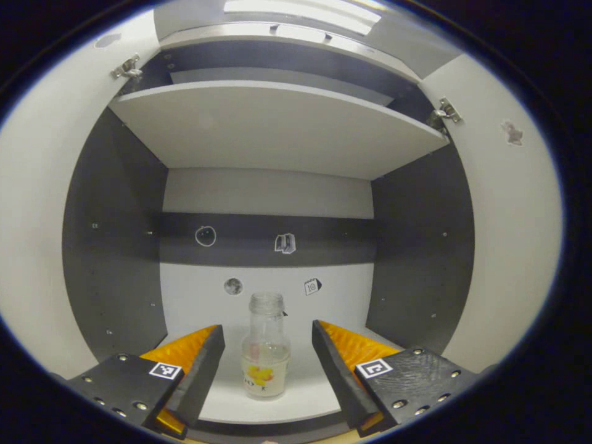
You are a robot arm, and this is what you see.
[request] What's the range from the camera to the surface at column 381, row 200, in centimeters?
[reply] about 47.2 centimeters
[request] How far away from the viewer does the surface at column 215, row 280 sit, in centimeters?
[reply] about 38.6 centimeters
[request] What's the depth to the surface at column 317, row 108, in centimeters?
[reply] about 22.0 centimeters
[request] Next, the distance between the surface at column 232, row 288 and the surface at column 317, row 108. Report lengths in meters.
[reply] about 0.415 meters
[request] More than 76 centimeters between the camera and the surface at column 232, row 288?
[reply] no
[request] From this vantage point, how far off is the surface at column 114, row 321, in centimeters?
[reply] about 14.8 centimeters
